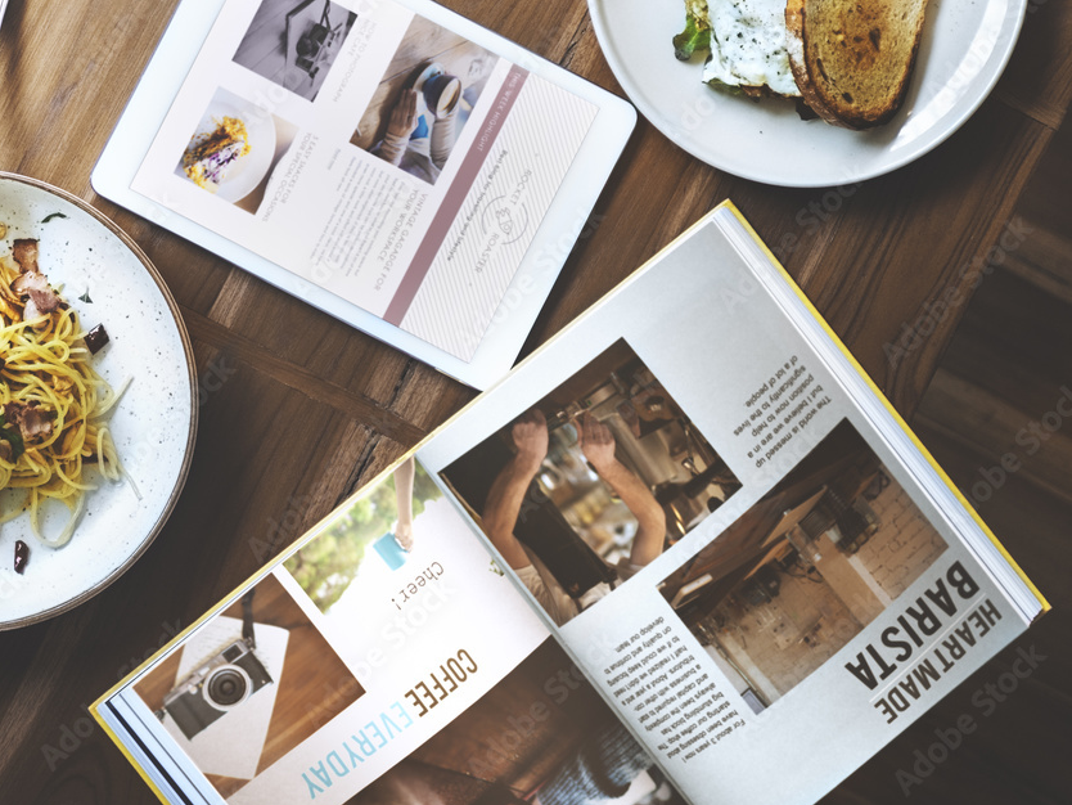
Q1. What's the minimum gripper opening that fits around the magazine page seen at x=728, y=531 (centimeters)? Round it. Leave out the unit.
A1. 20

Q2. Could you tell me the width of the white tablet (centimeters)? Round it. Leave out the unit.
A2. 18

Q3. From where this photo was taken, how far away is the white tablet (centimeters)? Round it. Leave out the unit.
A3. 62

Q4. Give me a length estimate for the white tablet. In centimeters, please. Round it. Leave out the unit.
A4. 25

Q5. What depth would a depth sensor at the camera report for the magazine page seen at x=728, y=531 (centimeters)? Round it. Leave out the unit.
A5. 59

